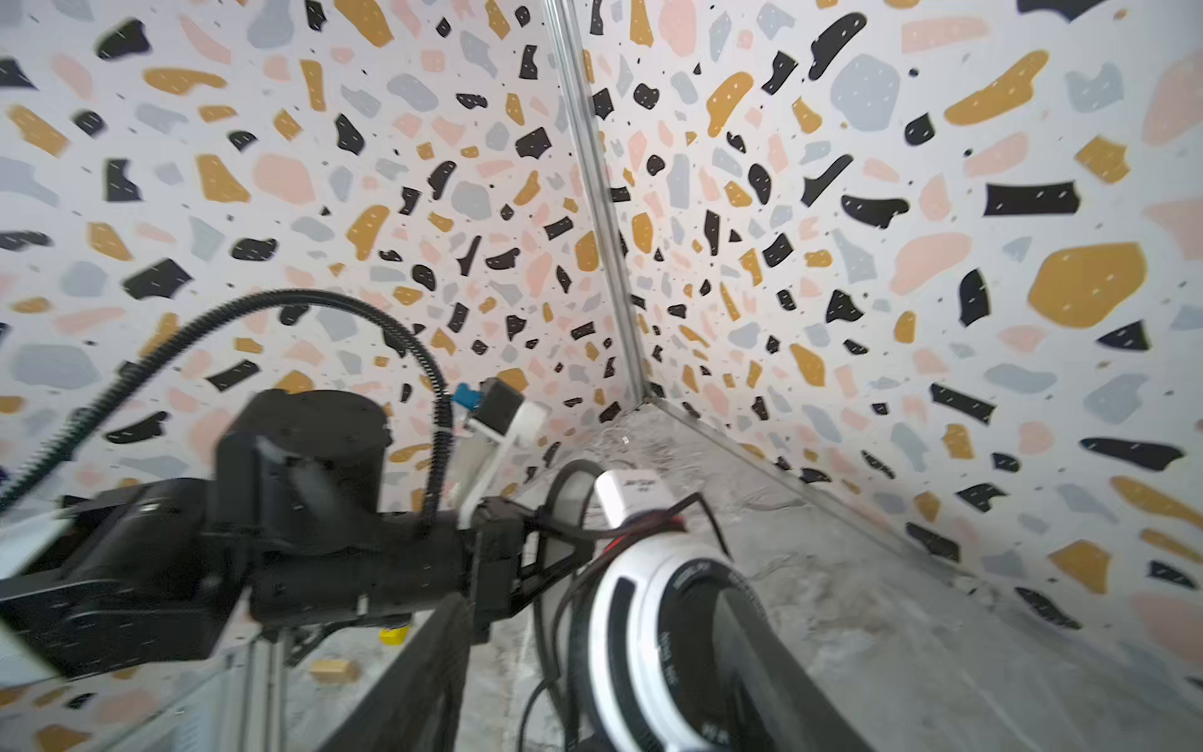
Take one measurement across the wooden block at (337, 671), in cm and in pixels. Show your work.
Real span ≈ 6.2 cm
Edges: (310, 671), (359, 671)
Apparent span = 359 − 310 = 49 px
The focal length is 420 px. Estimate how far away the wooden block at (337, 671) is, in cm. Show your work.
Distance from the camera = focal length × real span ÷ apparent span = 420 × 6.2 ÷ 49 = 53.1 cm
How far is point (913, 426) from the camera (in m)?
0.47
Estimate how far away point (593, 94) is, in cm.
64.7
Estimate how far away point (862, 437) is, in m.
0.53
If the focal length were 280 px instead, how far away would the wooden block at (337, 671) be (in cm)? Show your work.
Distance from the camera = focal length × real span ÷ apparent span = 280 × 6.2 ÷ 49 = 35.4 cm
